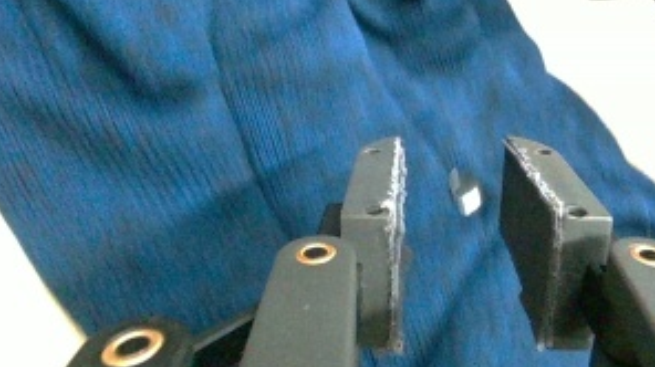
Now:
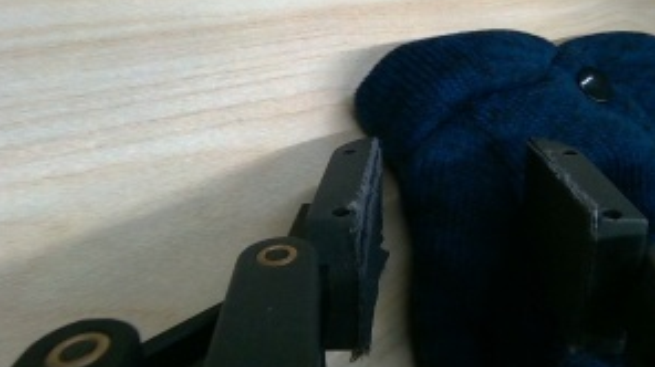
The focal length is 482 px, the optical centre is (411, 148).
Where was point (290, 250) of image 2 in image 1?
on the gripper
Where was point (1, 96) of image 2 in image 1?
out of view
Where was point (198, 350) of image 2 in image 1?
on the gripper
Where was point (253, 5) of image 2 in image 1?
out of view
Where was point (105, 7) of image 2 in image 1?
out of view
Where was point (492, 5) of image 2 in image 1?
out of view
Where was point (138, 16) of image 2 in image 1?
out of view
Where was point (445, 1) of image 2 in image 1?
out of view
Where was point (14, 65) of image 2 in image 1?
out of view
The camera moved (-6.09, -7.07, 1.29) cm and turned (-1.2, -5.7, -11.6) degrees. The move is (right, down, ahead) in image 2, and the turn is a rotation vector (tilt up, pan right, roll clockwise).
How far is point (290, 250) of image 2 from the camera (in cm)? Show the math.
Same point in image 1: it moves with the camera, so can't triangulate
Depth by eye ≈ 6.7 cm
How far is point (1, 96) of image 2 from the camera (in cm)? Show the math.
Same point in image 1: out of view, so can't triangulate
Depth by eye ≈ 8.2 cm
